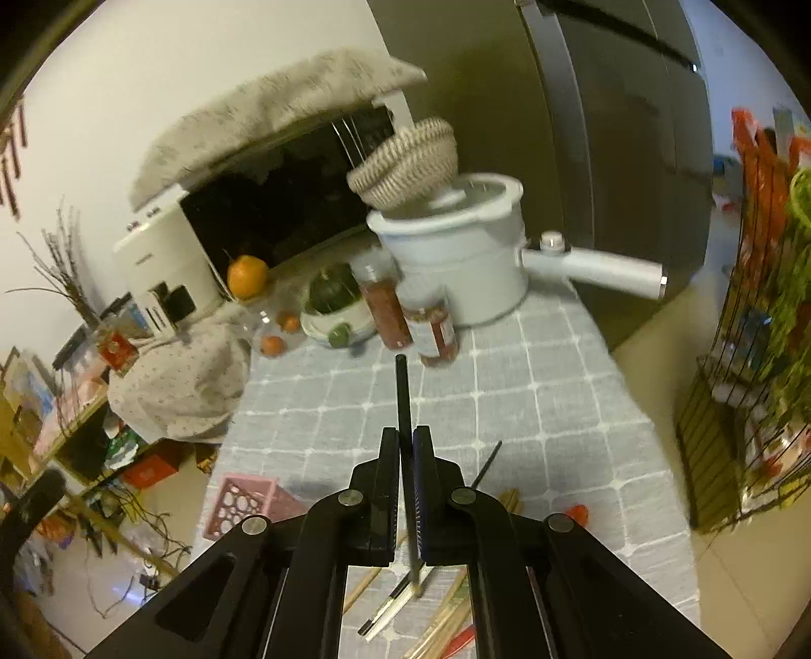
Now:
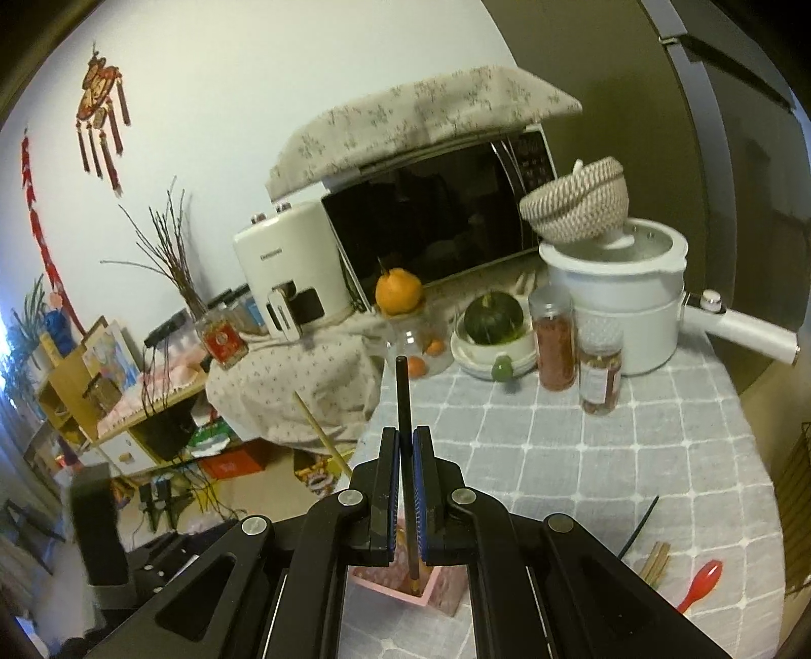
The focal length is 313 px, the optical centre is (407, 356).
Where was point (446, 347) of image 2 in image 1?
[300, 322]
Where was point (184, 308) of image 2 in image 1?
[82, 324]
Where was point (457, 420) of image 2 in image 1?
[308, 389]
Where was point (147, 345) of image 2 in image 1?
[56, 368]
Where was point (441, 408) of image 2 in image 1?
[295, 380]
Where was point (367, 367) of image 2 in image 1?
[238, 353]
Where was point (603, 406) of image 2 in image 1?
[442, 359]
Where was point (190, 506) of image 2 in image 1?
[123, 521]
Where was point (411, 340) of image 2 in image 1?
[266, 320]
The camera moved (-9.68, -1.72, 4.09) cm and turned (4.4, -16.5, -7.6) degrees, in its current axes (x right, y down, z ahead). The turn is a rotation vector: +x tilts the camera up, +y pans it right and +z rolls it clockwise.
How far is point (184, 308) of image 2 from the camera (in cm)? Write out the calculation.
In image 1: (82, 324)
Lens distortion: too large to triangulate
Estimated depth ≈ 87.7 cm
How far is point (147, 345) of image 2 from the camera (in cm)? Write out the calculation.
In image 1: (56, 368)
Lens distortion: too large to triangulate
Estimated depth ≈ 85.5 cm
